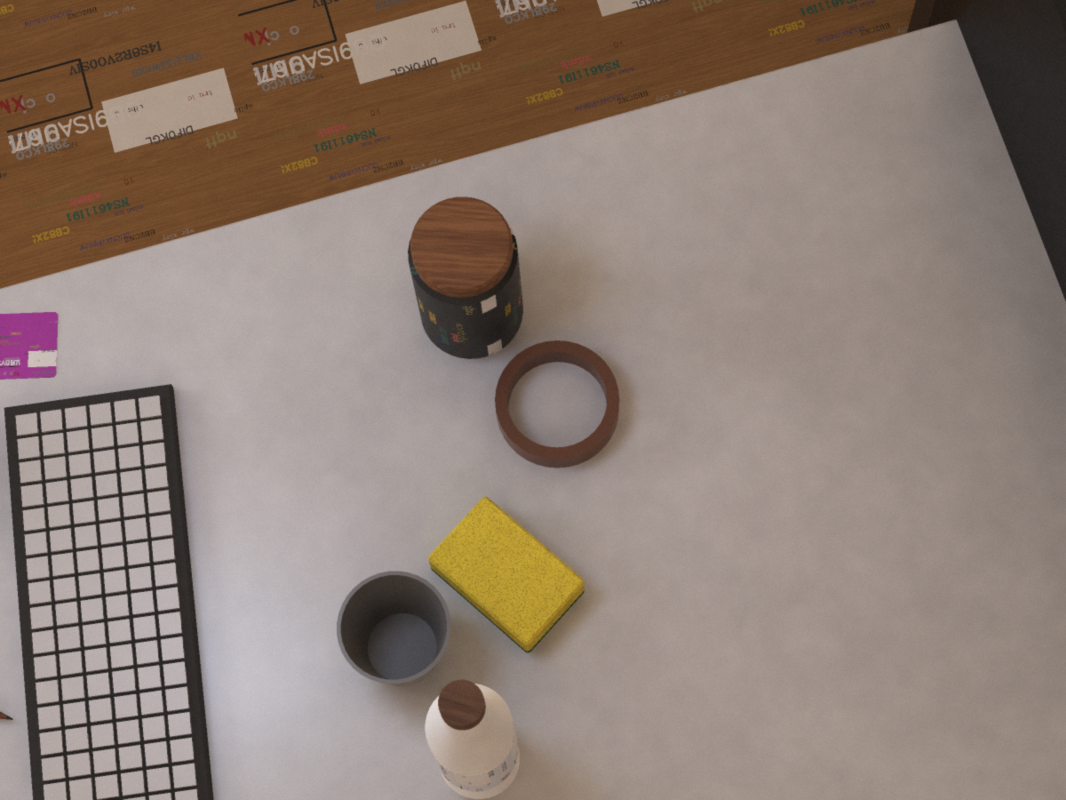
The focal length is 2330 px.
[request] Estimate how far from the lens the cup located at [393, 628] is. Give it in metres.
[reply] around 1.75 metres
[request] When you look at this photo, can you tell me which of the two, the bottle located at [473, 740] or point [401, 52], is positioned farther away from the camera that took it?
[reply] point [401, 52]
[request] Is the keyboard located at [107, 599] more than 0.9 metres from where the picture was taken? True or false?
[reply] true
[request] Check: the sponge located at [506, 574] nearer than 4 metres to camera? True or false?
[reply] true
